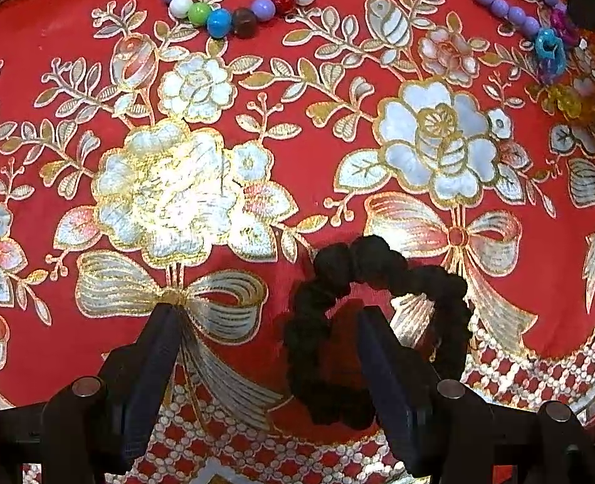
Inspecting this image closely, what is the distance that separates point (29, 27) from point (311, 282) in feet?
0.537

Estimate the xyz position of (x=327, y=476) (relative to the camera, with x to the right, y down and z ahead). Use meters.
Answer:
(0.013, 0.087, 0.125)

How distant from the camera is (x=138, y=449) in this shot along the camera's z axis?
7.1cm

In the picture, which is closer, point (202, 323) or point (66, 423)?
point (66, 423)

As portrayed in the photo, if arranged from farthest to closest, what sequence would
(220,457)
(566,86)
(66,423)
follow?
(566,86) > (220,457) > (66,423)

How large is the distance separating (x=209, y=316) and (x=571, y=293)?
0.152 metres

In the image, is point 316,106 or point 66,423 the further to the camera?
point 316,106

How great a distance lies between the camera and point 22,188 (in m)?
0.120

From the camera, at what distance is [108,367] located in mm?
83

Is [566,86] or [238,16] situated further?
[566,86]

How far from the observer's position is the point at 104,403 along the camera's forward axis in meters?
0.072

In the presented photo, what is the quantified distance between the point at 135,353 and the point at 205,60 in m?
0.104

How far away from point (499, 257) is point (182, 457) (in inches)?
5.51

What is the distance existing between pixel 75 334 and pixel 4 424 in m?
0.060

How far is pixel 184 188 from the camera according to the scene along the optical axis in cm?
12.6

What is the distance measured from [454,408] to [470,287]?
0.069 metres

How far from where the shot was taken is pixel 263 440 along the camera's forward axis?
12.4 cm

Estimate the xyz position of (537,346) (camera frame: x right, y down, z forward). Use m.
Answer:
(0.101, 0.044, 0.136)

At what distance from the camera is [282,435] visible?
125 mm

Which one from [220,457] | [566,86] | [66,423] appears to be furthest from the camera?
[566,86]

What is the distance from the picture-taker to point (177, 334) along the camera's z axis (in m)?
0.112

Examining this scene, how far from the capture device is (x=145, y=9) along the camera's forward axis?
0.128 meters

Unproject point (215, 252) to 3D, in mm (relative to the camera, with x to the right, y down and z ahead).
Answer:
(-27, 3, 126)
